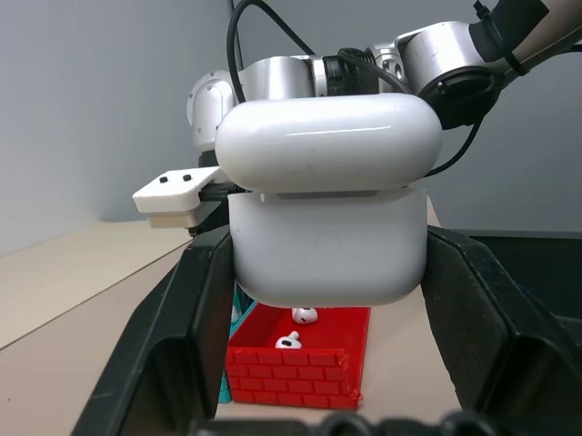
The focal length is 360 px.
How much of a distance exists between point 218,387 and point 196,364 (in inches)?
0.61

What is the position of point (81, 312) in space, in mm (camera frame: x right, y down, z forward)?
(-224, 97, 376)

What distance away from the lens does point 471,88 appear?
0.879 ft

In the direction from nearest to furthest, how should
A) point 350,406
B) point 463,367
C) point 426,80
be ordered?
1. point 463,367
2. point 350,406
3. point 426,80

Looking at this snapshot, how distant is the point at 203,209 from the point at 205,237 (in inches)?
5.09

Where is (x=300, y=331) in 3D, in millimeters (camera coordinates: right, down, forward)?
(6, 82, 266)

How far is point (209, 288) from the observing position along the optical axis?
0.071 metres

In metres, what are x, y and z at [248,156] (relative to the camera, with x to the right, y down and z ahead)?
(-0.009, -0.013, 0.076)

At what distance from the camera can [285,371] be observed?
7.61 inches

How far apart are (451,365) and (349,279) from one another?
0.093ft

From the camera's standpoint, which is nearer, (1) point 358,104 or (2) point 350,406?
(1) point 358,104

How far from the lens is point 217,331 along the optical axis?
77 millimetres

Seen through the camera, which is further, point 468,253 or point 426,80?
point 426,80

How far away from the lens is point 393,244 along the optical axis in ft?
0.276

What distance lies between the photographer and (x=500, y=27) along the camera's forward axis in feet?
0.847

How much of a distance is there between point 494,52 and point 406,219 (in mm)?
249

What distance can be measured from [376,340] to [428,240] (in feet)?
0.582

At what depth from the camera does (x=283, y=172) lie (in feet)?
0.253

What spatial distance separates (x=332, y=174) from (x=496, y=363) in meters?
0.046

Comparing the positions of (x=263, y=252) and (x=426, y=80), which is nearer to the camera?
(x=263, y=252)

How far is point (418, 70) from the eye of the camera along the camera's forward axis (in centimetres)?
27.8

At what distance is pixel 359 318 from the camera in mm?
272

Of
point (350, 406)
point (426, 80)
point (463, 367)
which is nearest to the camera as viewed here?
point (463, 367)
